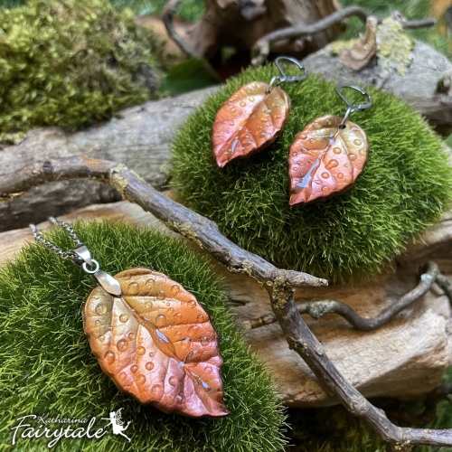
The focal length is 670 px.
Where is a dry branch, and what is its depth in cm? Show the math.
Location: (318, 27)
Edges: (253, 45), (434, 20)
Size in the image = √((434 - 253)² + (45 - 20)²) = 183 px
True size ≈ 7.4 cm
Depth = focal length × true size / size in the image = 670 × 7.4 / 183 = 27.1 cm
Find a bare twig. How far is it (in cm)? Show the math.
Location: (353, 315)
Edges: (246, 327), (450, 286)
Size in the image = √((450 - 246)² + (327 - 286)²) = 208 px
True size ≈ 6.3 cm
Depth = focal length × true size / size in the image = 670 × 6.3 / 208 = 20.3 cm
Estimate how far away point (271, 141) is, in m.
0.193
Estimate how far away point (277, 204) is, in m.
0.194
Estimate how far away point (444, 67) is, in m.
0.246
